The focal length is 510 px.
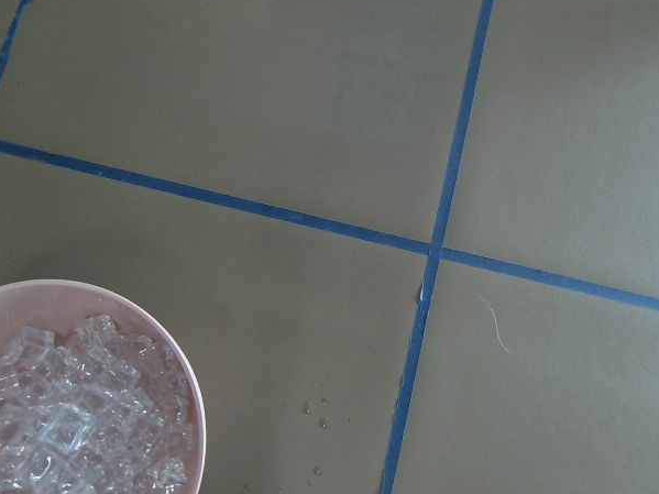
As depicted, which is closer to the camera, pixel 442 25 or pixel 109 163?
pixel 109 163

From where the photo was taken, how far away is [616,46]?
1.525 feet

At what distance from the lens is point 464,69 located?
0.455 m

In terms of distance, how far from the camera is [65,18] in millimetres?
450

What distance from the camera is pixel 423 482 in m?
0.397

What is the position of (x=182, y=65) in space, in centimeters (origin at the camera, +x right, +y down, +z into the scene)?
(-12.9, -15.9, 44.7)

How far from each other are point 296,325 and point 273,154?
0.146 meters

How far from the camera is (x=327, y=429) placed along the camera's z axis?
1.315 ft

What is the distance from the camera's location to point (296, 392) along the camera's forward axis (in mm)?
405

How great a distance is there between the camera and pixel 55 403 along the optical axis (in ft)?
1.174

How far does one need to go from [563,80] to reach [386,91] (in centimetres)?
16.2

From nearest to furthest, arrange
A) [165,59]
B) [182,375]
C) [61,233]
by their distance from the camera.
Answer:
[182,375] < [61,233] < [165,59]

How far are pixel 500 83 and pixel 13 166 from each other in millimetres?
425

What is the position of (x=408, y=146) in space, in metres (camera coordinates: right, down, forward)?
(0.069, -0.087, 0.442)

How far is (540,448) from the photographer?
1.326 feet

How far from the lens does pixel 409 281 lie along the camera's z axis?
422 mm

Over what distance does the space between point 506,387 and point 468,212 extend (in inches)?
5.80

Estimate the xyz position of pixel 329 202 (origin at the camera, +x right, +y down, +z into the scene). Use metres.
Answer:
(0.000, -0.037, 0.431)

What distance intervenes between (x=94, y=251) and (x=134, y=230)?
3.6 cm

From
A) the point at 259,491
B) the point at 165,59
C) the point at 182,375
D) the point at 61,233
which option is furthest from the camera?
the point at 165,59

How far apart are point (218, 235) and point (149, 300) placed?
2.99 inches

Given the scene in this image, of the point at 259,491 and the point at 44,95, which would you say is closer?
the point at 259,491

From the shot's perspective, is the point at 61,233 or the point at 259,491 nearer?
the point at 259,491
